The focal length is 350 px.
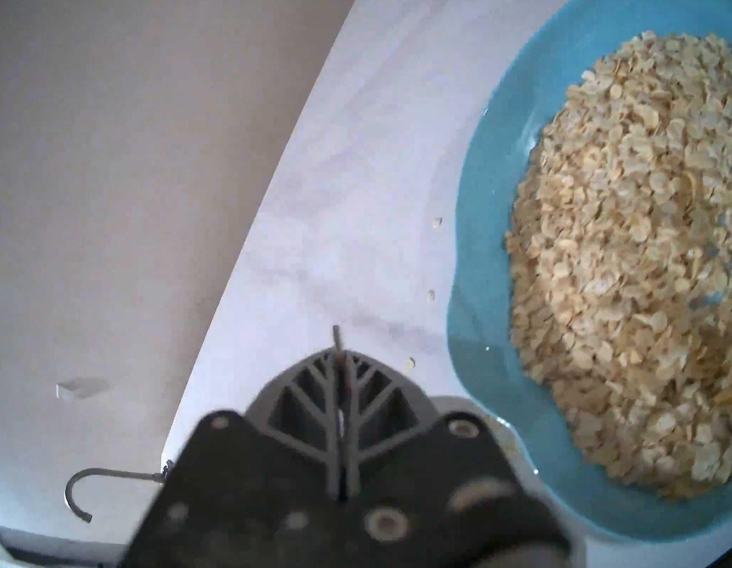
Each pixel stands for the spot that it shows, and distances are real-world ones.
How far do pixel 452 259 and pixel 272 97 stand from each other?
2.284 ft

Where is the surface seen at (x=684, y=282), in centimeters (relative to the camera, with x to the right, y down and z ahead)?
(12.4, 0.1, 11.9)

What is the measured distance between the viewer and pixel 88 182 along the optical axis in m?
0.705

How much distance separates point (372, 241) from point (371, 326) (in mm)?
86

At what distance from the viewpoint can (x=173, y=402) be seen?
4.190 feet

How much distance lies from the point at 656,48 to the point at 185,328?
1222 millimetres

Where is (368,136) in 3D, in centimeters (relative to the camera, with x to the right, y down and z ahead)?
(0.4, -17.8, 40.2)

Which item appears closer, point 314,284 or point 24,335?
point 314,284

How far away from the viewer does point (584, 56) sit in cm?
15.9

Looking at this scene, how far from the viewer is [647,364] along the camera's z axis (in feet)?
0.408

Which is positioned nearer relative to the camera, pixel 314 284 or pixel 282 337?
pixel 314 284

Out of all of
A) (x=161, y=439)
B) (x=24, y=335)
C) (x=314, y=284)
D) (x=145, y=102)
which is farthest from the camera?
(x=161, y=439)

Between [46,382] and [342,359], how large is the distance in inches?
57.88

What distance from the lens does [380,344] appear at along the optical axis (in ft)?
0.994

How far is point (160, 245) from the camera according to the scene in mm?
871

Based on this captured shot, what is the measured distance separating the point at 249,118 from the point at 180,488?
0.852m

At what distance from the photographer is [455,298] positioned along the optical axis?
0.577ft

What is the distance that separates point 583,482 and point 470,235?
0.122 metres

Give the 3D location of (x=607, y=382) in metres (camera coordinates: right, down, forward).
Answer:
(0.099, 0.041, 0.134)

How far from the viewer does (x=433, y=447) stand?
0.072m

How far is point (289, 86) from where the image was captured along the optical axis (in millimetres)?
738

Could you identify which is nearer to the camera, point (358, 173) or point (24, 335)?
point (358, 173)

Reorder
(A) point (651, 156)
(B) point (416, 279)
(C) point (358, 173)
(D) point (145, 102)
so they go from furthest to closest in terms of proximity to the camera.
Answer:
(D) point (145, 102)
(C) point (358, 173)
(B) point (416, 279)
(A) point (651, 156)
